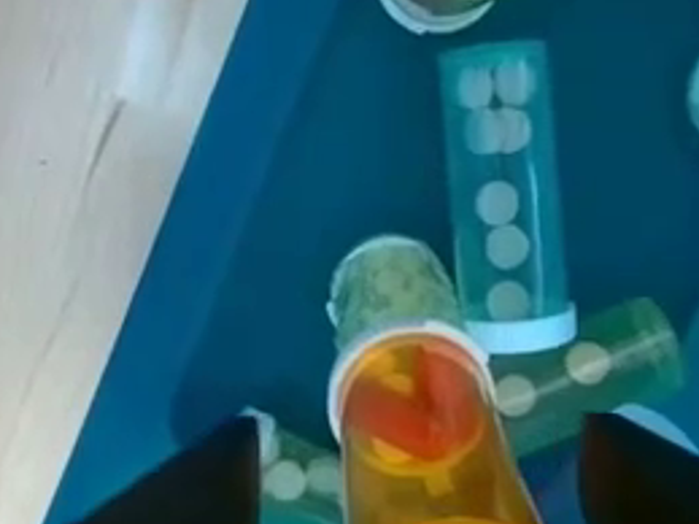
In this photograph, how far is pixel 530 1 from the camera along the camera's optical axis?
0.635 ft

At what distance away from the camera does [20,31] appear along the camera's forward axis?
194mm

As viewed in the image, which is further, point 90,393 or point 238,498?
point 90,393

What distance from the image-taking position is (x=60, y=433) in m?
0.212

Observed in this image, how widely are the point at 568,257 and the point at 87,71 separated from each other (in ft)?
0.383

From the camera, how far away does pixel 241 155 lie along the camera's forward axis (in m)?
0.198

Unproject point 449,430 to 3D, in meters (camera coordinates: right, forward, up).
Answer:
(0.012, 0.105, -0.020)

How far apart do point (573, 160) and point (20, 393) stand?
0.142 meters

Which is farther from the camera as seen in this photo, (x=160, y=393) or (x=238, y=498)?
(x=160, y=393)

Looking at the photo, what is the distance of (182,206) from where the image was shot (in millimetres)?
201

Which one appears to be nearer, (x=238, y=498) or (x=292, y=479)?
(x=238, y=498)

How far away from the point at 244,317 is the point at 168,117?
48 mm

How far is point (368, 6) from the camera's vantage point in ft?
0.626

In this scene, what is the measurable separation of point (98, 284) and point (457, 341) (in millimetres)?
105

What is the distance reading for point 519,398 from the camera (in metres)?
0.192

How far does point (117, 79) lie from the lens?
0.196 meters

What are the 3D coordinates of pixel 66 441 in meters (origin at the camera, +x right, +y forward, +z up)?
(-0.070, 0.213, -0.044)

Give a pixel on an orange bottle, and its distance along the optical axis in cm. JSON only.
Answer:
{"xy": [441, 514], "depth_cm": 8.5}
